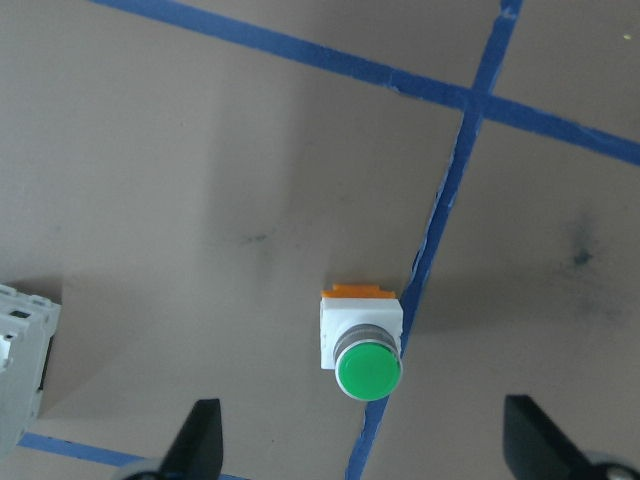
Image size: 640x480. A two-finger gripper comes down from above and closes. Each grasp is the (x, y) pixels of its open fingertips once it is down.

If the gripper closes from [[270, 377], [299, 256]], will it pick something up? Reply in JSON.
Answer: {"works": false, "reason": "misses"}

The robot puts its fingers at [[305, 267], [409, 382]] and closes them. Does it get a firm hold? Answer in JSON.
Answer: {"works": true}

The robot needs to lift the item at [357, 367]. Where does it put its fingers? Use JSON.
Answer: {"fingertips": [[295, 330], [421, 334]]}

